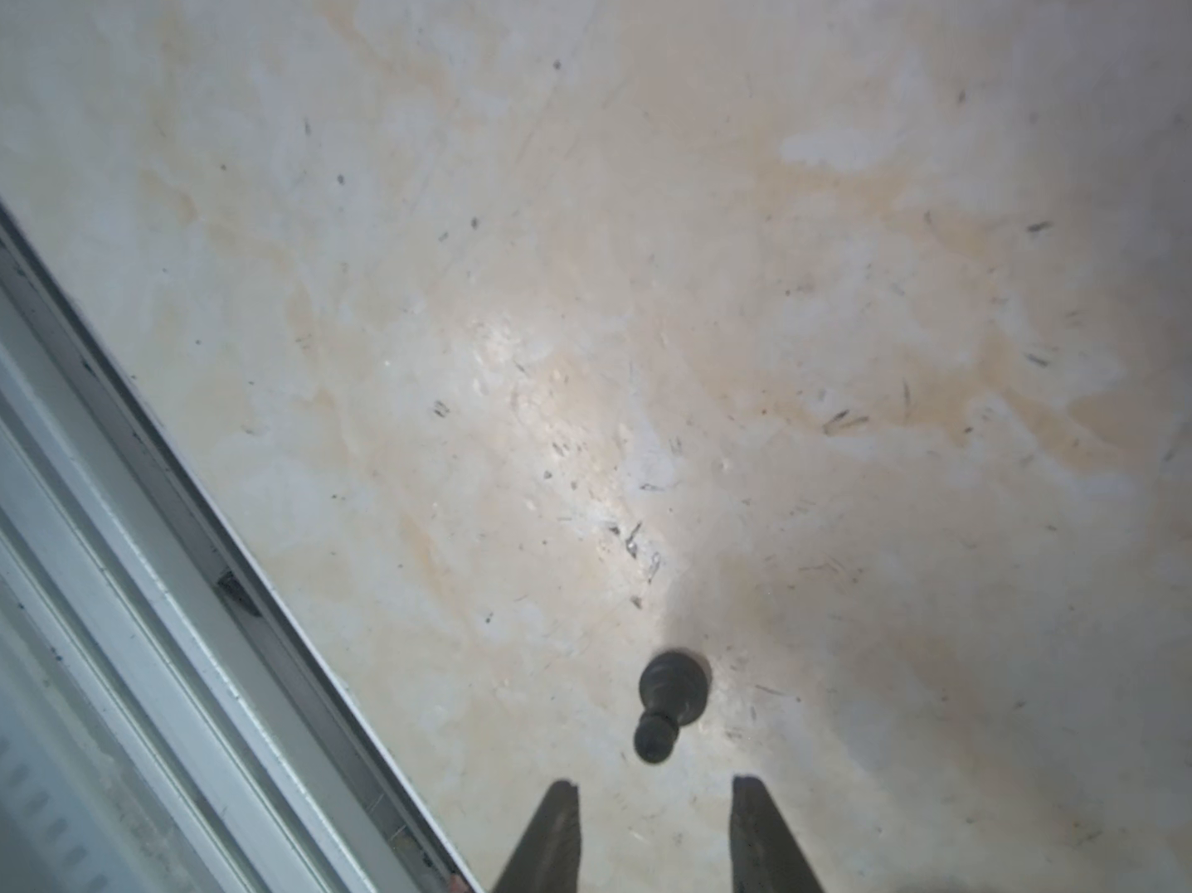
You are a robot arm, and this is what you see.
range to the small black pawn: 12 centimeters
